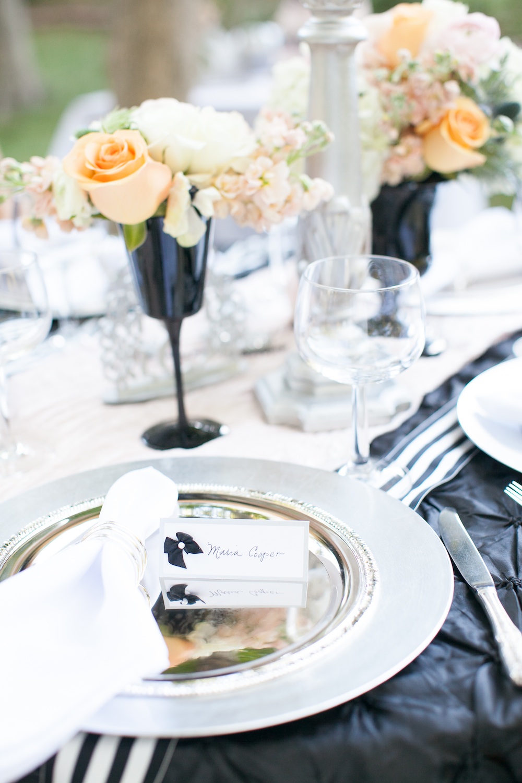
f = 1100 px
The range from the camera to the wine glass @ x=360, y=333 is 83.2 cm.
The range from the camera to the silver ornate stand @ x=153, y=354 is 102.9 cm.
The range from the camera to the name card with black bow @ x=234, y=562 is 67.8 cm.
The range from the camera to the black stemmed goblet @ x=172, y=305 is 85.8 cm.
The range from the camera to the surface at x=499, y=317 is 110.1 cm.
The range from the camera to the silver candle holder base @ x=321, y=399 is 93.3 cm.
